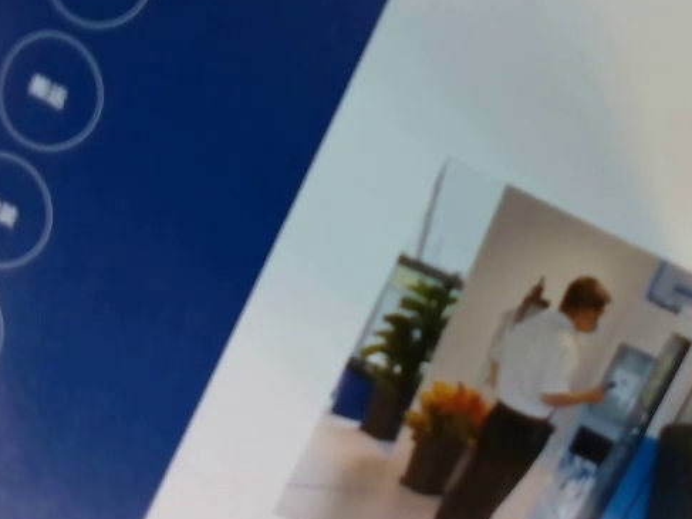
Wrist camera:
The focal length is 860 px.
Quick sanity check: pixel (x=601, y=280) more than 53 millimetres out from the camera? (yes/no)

Yes

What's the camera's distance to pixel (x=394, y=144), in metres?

Maybe 0.12 metres.

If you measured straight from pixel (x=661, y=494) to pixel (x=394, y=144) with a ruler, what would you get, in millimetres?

Around 59 millimetres.

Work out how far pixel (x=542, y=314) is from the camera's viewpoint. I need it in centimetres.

Estimated at 12 centimetres.

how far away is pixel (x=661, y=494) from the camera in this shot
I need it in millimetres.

It's about 112 millimetres away.

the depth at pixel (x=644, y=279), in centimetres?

12 centimetres or so.

